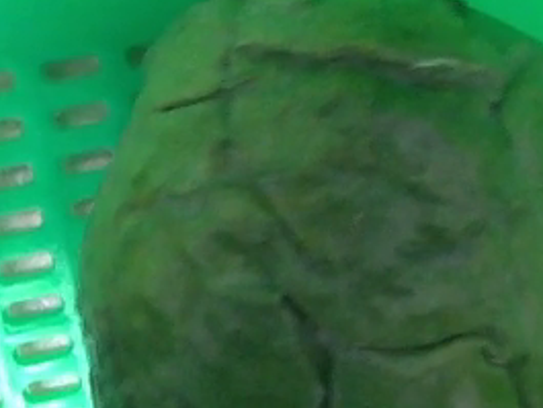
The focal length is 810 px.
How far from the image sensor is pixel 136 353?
7.8cm

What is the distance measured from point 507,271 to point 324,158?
2.1cm

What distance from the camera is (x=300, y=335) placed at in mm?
74

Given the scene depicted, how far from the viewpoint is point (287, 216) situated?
2.96 inches

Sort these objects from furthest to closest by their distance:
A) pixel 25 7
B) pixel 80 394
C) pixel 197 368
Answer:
pixel 80 394, pixel 25 7, pixel 197 368

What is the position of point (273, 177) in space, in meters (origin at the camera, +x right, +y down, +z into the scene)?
(0.000, -0.003, 0.076)

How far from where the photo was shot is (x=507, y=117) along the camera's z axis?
83 mm

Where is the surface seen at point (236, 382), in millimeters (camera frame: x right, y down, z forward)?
(-3, 16, 74)

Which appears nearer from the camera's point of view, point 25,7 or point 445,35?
point 445,35

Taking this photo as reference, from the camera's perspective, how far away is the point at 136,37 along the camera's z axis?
0.11m

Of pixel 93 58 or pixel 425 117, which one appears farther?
pixel 93 58

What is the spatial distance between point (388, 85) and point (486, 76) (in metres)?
0.01

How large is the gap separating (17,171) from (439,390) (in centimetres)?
6.9

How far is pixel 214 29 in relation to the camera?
0.289 feet

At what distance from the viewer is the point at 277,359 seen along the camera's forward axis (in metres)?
0.07

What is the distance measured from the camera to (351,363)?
0.243ft

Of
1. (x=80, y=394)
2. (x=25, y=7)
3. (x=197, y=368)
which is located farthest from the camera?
(x=80, y=394)

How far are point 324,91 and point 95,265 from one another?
0.03 metres

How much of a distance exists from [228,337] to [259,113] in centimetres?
2.2

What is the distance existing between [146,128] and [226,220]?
0.02m

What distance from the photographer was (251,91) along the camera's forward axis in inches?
3.17

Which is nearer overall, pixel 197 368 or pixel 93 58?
pixel 197 368

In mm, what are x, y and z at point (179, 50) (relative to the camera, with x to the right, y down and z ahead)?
(-10, -17, 90)
